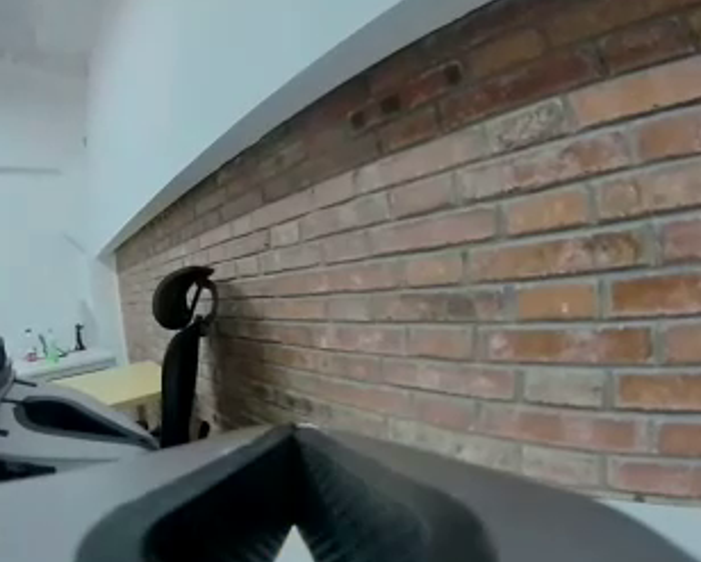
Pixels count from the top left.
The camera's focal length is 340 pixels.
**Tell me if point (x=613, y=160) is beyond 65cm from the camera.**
no

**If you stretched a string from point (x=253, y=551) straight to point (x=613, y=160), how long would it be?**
48.2cm

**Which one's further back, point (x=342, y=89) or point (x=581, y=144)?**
point (x=342, y=89)

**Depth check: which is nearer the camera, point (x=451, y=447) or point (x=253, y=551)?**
point (x=253, y=551)

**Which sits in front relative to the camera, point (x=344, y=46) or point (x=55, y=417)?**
point (x=55, y=417)

